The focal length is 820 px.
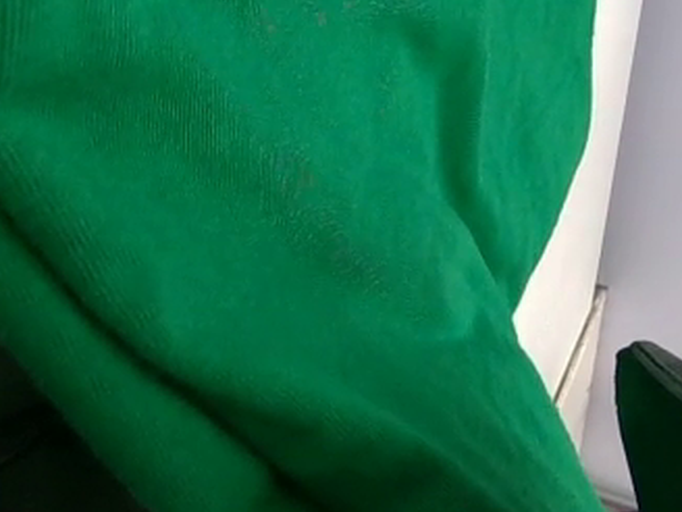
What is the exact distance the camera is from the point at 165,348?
9.6 cm

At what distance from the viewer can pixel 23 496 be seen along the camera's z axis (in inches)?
3.82

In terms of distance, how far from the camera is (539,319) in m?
0.509

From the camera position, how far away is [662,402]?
113 millimetres

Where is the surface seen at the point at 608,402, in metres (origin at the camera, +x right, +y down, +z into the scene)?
(0.278, 0.153, 0.823)

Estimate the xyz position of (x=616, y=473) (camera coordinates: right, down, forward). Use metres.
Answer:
(0.299, 0.236, 0.857)

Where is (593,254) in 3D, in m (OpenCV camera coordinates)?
(0.222, -0.001, 0.697)

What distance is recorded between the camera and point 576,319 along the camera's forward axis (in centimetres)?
69.0

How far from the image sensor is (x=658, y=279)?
773mm

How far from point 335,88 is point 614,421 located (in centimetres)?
77.6

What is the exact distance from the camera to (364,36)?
0.143 meters

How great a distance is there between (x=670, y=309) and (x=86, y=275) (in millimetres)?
783

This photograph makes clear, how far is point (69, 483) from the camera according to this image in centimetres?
10.8

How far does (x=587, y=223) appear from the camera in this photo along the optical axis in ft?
2.005
